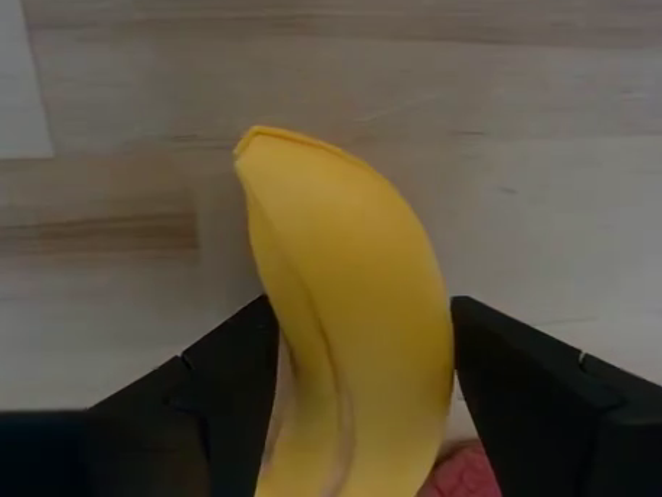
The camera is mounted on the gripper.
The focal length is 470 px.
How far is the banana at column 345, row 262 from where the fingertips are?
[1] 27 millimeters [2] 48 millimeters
[1]
